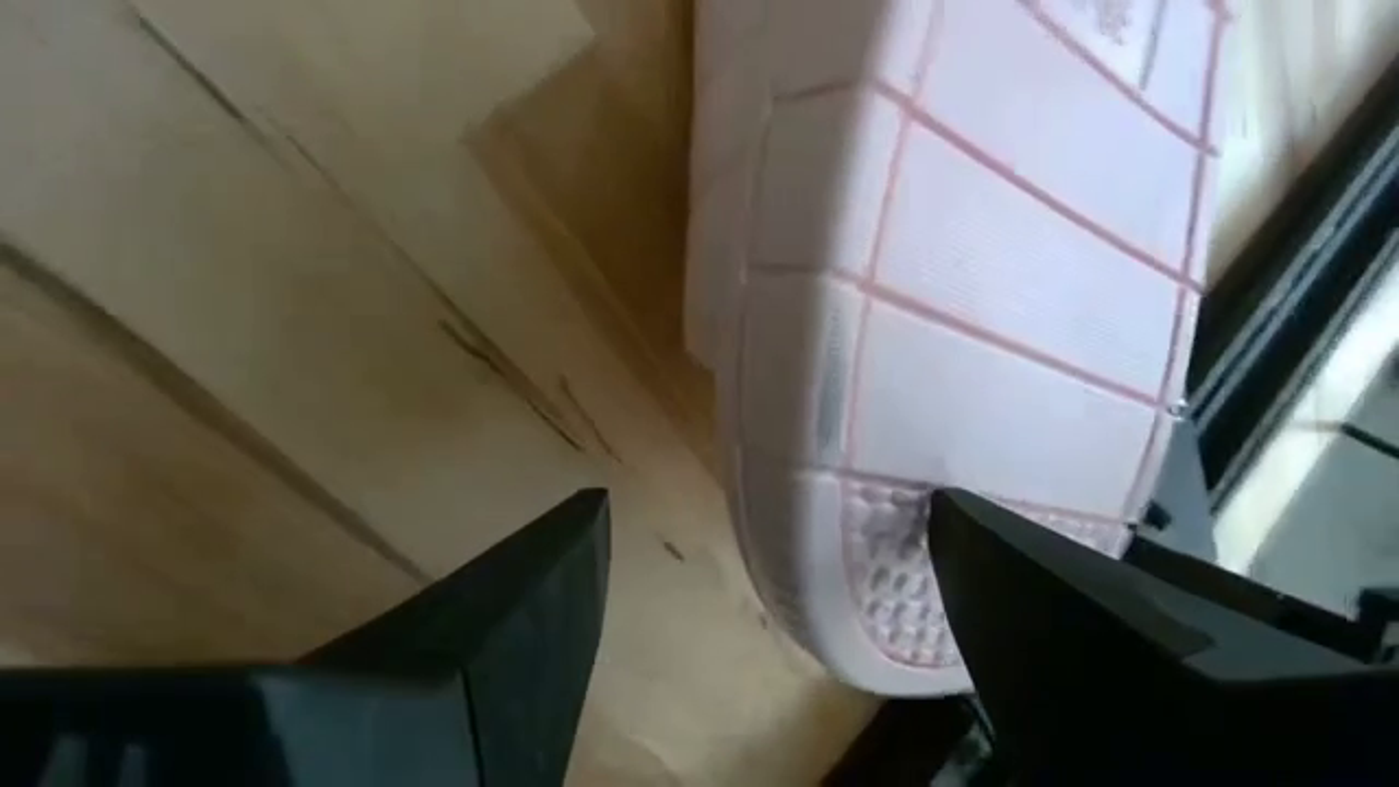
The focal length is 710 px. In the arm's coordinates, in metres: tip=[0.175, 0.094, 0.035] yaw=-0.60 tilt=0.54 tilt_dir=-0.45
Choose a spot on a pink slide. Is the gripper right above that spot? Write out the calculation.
Pink slide: at (954, 160)
Spot straight below the gripper: (783, 514)
Error right in the picture ≈ 0.020 m
Error up in the picture ≈ 0.052 m
Picture right, in the arm's axes = (cos(yaw), sin(yaw)) = (cos(-0.60), sin(-0.60)) = (0.825, -0.565)
Picture up, in the arm's axes = (-sin(yaw), cos(yaw)) = (0.565, 0.825)
Move = error right × picture right + error up × picture up = 0.020 × (0.825, -0.565) + 0.052 × (0.565, 0.825) = (0.046, 0.032) m
Target = tip + move = (0.175, 0.094) + (0.046, 0.032) = (0.221, 0.126) m
Distance to move = √(0.046² + 0.032²) = 0.056 m
Lined up (within 0.02 m)? 0.056 ≥ 0.02, so no
